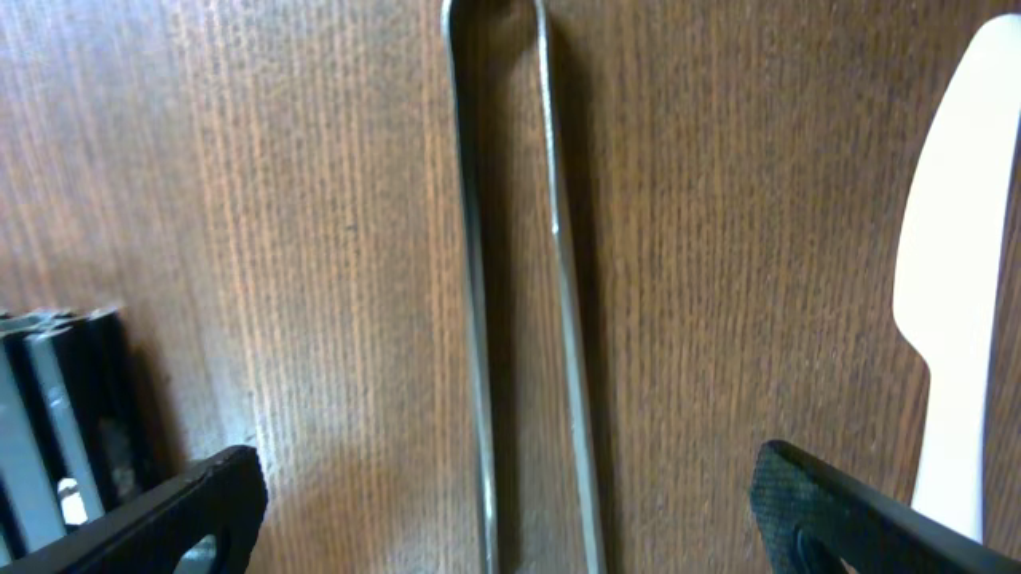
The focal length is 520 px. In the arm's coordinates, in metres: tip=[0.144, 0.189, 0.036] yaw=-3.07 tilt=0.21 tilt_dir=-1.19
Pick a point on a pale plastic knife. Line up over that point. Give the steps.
Pale plastic knife: at (954, 214)
Going straight down, the gripper lands at: (521, 365)
Offset right in the picture ≈ 0.105 m
Offset up in the picture ≈ 0.045 m
Picture right, in the arm's axes = (cos(yaw), sin(yaw)) = (cos(-3.07), sin(-3.07)) = (-0.997, -0.072)
Picture up, in the arm's axes = (-sin(yaw), cos(yaw)) = (0.072, -0.997)
Move = offset right × picture right + offset up × picture up = 0.105 × (-0.997, -0.072) + 0.045 × (0.072, -0.997) = (-0.101, -0.052) m
Goal = tip + move = (0.144, 0.189) + (-0.101, -0.052) = (0.043, 0.137) m
Length of the move = √((-0.101)² + (-0.052)²) = 0.114 m
Lined up already (within 0.02 m)? 0.114 ≥ 0.02, so no
